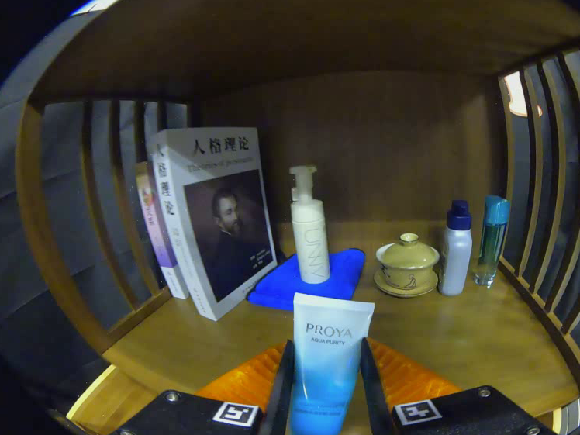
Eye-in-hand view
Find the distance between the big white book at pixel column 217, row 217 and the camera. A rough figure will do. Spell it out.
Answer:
Three hundred ten millimetres
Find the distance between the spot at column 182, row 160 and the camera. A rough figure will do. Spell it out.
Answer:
Two hundred fifty-eight millimetres
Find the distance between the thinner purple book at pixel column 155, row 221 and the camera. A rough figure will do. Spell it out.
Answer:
Three hundred twenty-five millimetres
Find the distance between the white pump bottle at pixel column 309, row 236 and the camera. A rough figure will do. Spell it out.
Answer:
Three hundred twenty-nine millimetres
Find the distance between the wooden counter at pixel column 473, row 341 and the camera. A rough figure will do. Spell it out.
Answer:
One hundred eighty millimetres
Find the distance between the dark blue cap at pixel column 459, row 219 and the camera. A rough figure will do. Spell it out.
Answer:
Two hundred forty-six millimetres
